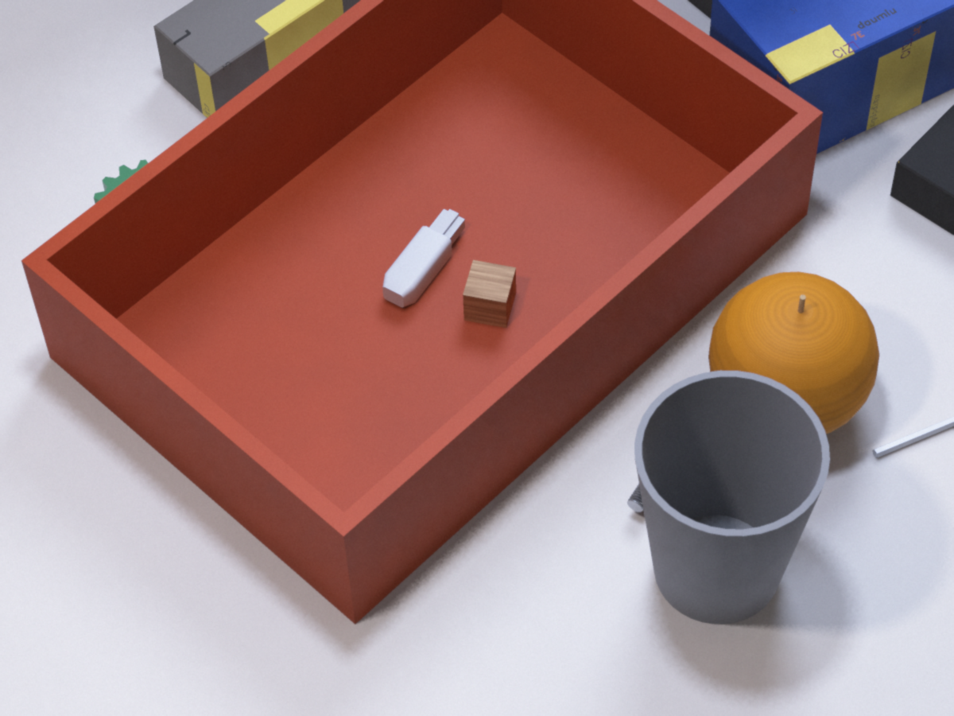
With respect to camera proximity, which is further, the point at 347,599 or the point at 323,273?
the point at 323,273

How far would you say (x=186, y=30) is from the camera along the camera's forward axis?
3.804 ft

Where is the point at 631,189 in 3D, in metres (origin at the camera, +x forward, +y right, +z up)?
(1.146, 0.074, 0.080)

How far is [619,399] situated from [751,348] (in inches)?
3.24

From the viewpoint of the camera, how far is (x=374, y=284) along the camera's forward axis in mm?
1118

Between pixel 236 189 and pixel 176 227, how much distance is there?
37 mm

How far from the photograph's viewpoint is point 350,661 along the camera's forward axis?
101.2 cm

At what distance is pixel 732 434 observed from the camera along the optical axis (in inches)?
39.46

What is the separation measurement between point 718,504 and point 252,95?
0.918 feet

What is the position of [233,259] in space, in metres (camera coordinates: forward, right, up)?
(1.128, -0.114, 0.046)

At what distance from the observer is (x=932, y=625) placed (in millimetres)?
1016

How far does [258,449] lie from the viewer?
984mm

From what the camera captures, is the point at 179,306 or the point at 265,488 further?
the point at 179,306

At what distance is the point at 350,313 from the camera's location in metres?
1.109

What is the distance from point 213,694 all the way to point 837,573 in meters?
0.270

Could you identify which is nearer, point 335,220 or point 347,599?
point 347,599

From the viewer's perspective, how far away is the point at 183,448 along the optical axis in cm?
104.1
